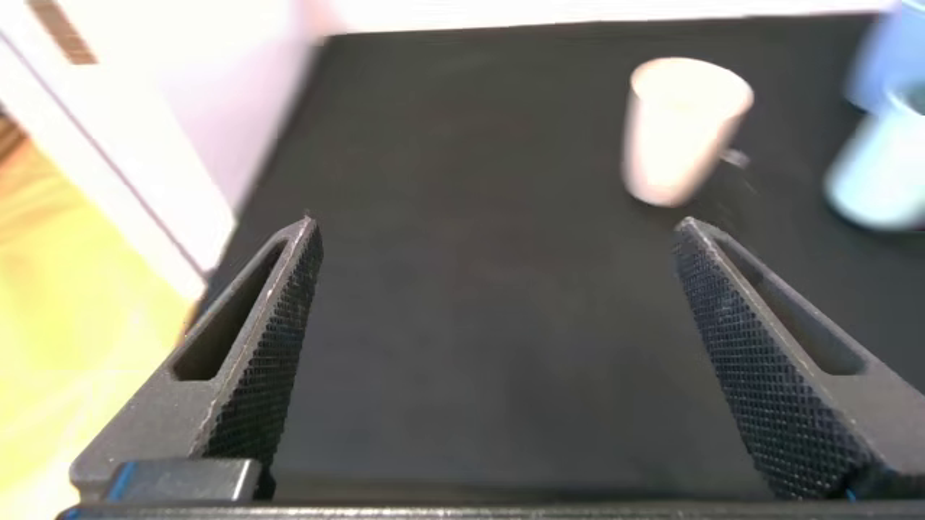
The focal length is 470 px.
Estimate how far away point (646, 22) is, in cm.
67.2
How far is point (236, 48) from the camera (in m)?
0.484
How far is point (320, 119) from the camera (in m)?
0.573
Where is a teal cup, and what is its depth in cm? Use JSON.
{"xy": [883, 165], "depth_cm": 33.0}
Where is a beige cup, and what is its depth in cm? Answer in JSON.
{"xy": [680, 129], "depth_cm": 35.1}
